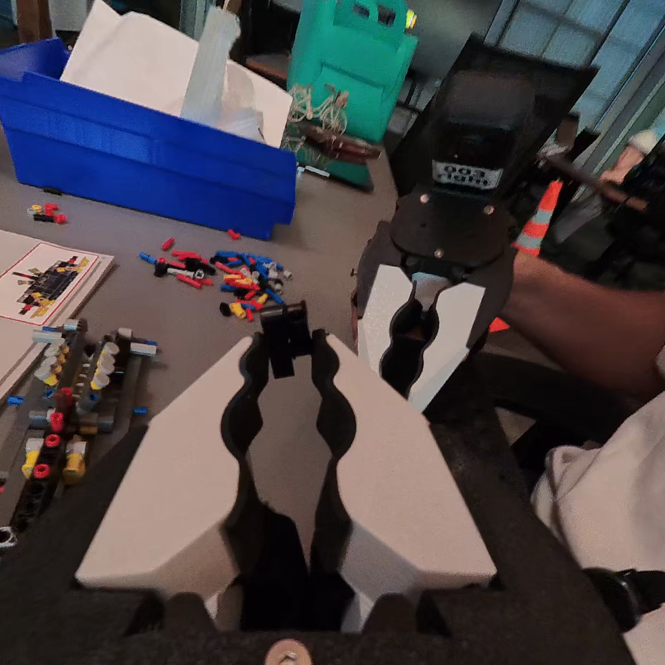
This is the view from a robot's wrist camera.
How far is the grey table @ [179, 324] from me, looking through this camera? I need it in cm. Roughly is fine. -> 31
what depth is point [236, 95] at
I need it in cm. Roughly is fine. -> 46
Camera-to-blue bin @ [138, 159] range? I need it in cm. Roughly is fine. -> 41
